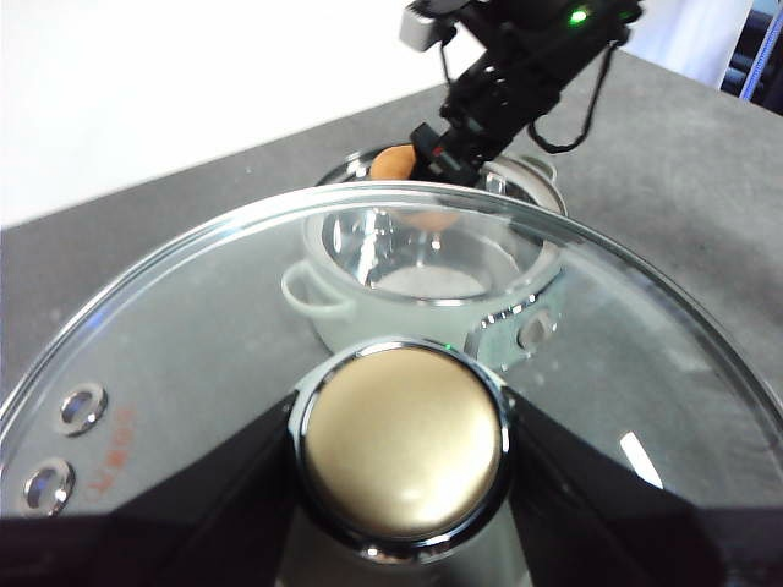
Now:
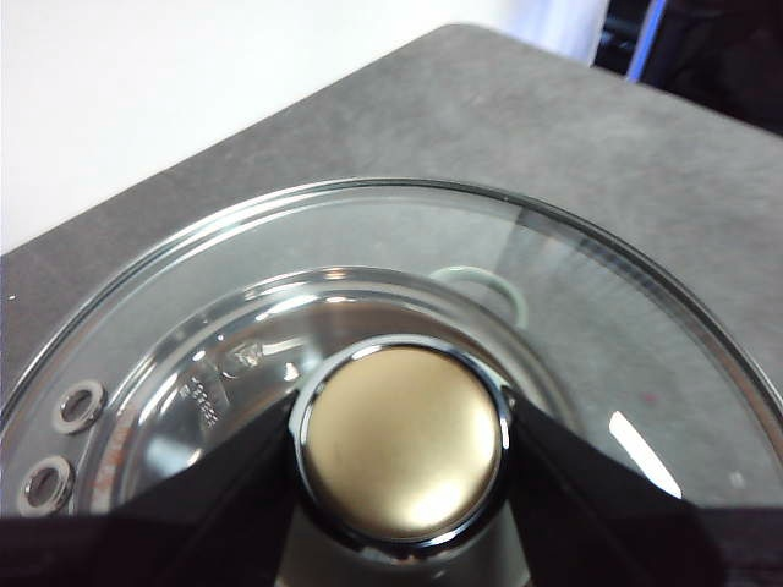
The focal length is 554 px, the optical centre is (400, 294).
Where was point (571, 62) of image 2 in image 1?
[673, 73]
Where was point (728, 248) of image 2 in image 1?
[753, 205]
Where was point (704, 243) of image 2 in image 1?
[734, 199]
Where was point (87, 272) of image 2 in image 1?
[290, 161]
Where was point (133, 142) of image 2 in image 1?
[330, 87]
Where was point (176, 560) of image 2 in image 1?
on the gripper
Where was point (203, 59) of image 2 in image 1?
[384, 37]
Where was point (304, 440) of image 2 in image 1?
moved
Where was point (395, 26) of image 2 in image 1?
hidden
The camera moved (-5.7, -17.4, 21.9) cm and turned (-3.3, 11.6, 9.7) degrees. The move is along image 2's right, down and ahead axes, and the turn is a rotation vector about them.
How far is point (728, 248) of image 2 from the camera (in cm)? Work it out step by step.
In image 1: (753, 205)
Lens distortion: small
With the camera's turn undone = (753, 205) rotated by (3.3, -11.6, -9.7) degrees = (595, 137)
Disparity in x = 595 - 728 = -133 px
Pixels from centre = 595 - 400 = 195 px
Depth = (focal length × move right - pixels from centre × move ahead) / disparity = (554 × (-5.7) - 195 × 21.9) / (-133) = (-3157.8 - 4270.5) / (-133) = -7428.3 / (-133) = 55.9 cm
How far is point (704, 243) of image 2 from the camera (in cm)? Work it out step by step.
In image 1: (734, 199)
Lens distortion: small
With the camera's turn undone = (734, 199) rotated by (3.3, -11.6, -9.7) degrees = (579, 134)
Disparity in x = 579 - 704 = -125 px
Pixels from centre = 579 - 400 = 179 px
Depth = (focal length × move right - pixels from centre × move ahead) / disparity = (554 × (-5.7) - 179 × 21.9) / (-125) = (-3157.8 - 3920.1) / (-125) = -7077.9 / (-125) = 56.6 cm
